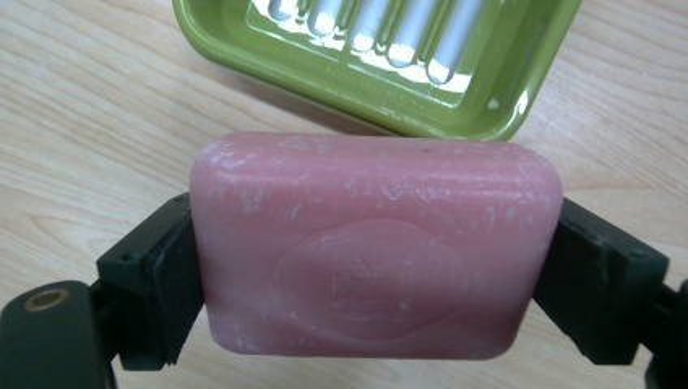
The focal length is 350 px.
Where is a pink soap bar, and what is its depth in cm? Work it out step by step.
Location: (374, 239)
Endpoints: (197, 242), (547, 250)
Apparent size = sqrt((547 - 197)^2 + (250 - 242)^2) = 350 px
Real size ≈ 7.2 cm
Distance from the camera = focal length * real size / apparent size = 350 * 7.2 / 350 = 7.2 cm
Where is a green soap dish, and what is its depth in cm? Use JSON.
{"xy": [430, 67], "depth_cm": 13.9}
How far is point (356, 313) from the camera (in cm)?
7.4
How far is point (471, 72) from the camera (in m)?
0.137
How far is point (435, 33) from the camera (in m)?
0.136
